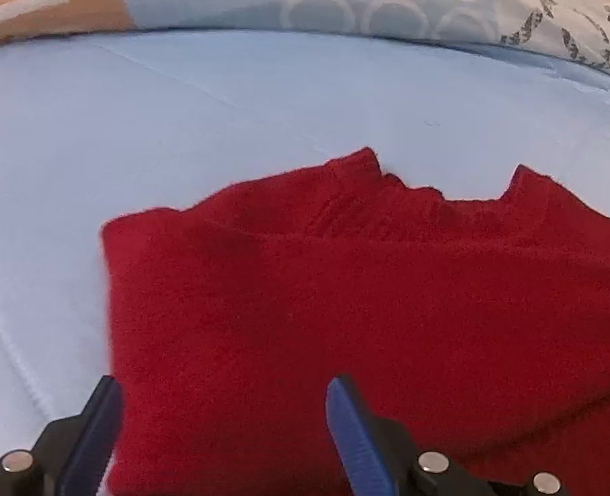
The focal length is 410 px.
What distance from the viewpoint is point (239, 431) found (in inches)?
5.71

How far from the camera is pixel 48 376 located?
6.60 inches

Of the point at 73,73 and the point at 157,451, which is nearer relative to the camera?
the point at 157,451

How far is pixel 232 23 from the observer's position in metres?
0.456

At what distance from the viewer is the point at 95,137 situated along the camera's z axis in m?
0.297

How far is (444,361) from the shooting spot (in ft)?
0.624

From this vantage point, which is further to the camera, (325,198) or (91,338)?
(325,198)

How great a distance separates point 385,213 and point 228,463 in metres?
0.170

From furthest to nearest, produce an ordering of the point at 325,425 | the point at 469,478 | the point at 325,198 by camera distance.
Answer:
the point at 325,198, the point at 325,425, the point at 469,478

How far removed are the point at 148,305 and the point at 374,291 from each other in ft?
0.366

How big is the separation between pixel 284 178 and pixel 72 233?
0.458 ft

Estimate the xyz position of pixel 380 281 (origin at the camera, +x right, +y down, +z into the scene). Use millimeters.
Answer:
(40, 17, 216)

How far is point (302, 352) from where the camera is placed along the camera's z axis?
17.7 cm

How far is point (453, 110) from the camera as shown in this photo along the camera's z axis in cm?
37.9

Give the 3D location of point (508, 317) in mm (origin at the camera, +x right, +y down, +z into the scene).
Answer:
(117, 37, 213)

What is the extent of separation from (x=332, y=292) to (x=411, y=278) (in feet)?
0.154

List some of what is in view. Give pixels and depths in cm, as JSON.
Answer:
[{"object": "red knitted sweater", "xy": [356, 314], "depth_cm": 20.0}]

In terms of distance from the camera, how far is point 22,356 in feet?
0.562
